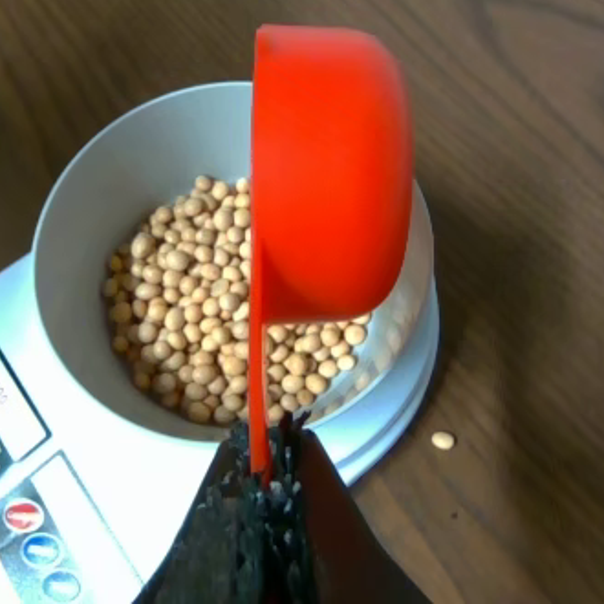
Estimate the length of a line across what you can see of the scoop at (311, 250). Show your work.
True span ≈ 2.7 cm
Endpoints: (254, 250), (404, 251)
Apparent span = √((404 - 254)² + (251 - 250)²) = 150 px
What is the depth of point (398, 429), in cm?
20.9
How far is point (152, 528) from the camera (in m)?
0.202
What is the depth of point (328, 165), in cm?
9.7
